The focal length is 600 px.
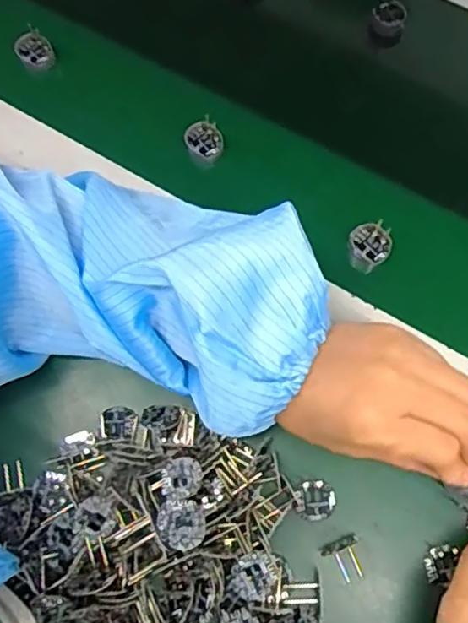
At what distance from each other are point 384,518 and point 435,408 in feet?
0.292

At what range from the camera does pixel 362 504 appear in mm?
361

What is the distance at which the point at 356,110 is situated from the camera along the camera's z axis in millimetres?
763

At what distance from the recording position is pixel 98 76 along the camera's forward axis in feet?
1.569

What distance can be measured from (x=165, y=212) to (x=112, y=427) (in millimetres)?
140

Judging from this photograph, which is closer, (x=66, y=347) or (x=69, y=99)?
(x=66, y=347)

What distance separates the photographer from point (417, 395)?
30.5cm

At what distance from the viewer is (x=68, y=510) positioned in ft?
1.183

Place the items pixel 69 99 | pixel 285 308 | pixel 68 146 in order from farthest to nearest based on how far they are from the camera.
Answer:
pixel 69 99, pixel 68 146, pixel 285 308

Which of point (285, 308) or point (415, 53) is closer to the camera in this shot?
point (285, 308)

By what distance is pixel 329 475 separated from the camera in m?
0.369

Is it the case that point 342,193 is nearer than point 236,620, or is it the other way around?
point 236,620

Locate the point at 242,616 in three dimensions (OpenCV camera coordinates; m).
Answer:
(0.006, 0.162, 0.334)

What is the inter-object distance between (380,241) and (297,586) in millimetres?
223

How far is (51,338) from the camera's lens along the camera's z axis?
15.13 inches

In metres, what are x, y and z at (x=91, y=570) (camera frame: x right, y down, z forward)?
(-0.078, 0.143, 0.351)

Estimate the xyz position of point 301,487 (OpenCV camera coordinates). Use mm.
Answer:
(42, 105, 367)

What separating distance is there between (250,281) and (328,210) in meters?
0.162

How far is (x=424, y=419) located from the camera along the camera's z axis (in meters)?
0.304

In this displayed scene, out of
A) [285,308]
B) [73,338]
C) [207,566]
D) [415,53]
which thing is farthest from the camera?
[415,53]

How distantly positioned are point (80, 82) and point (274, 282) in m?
0.284

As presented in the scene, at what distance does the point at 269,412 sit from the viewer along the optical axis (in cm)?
32.2

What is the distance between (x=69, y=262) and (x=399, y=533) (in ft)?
0.802
